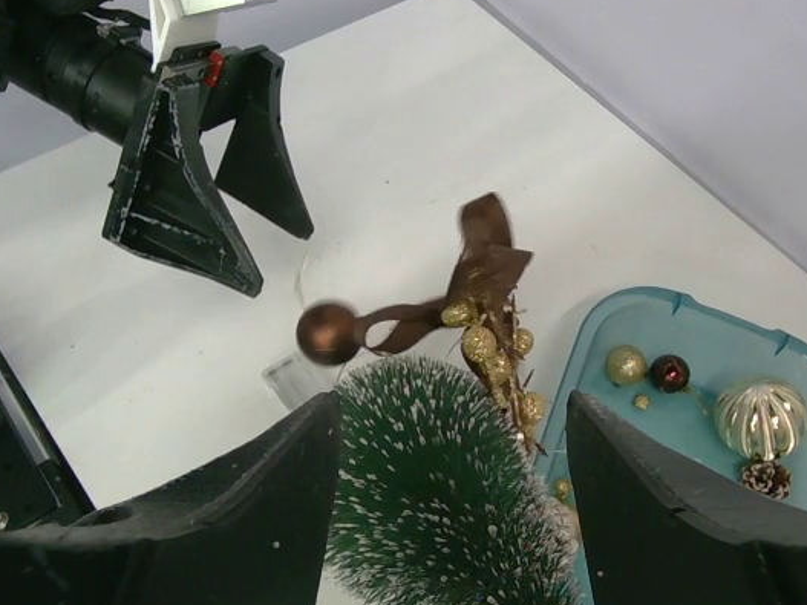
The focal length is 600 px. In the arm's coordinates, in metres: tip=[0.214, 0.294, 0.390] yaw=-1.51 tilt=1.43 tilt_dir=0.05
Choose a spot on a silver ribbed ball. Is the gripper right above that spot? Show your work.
Silver ribbed ball: at (761, 415)
Going straight down, the gripper lands at: (411, 602)
Gap right in the picture ≈ 0.290 m
Gap up in the picture ≈ 0.140 m
Picture right, in the arm's axes = (cos(yaw), sin(yaw)) = (cos(-1.51), sin(-1.51)) = (0.061, -0.998)
Picture up, in the arm's axes = (-sin(yaw), cos(yaw)) = (0.998, 0.061)
Move = gap right · picture right + gap up · picture up = 0.290 · (0.061, -0.998) + 0.140 · (0.998, 0.061) = (0.157, -0.281) m
Goal = tip + move = (0.214, 0.294) + (0.157, -0.281) = (0.371, 0.013) m
Length of the move = √(0.157² + (-0.281)²) = 0.322 m
Lined up (within 0.02 m)? 0.322 ≥ 0.02, so no
